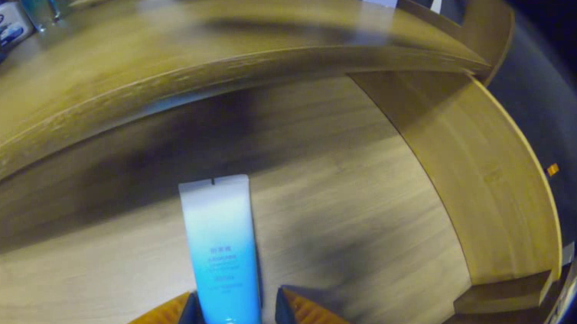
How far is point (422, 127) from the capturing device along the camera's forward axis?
18.9 centimetres

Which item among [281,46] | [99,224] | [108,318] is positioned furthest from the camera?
[99,224]

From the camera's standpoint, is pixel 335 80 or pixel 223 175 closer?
pixel 223 175

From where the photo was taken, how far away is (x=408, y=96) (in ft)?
0.620

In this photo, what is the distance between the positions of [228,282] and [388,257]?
0.389 feet

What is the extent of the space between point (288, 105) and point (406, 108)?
0.105 metres

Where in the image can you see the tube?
(222, 258)

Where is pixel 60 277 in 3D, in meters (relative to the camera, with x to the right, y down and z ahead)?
(-0.174, 0.096, 0.113)

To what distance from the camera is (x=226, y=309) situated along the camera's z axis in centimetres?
11.6

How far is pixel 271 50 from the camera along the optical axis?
0.080 metres

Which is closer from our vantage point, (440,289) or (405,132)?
(440,289)

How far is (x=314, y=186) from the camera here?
18.5 centimetres

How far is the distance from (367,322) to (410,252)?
70 mm

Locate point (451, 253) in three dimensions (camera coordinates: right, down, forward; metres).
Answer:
(0.151, 0.081, 0.174)

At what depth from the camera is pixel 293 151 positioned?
0.197 metres

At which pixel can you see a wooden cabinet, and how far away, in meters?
[172, 63], 0.071 meters

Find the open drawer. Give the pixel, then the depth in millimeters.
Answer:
(66,254), 124 millimeters

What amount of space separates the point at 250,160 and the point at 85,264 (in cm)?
15.9

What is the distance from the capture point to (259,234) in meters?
0.160

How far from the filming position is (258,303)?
125 mm
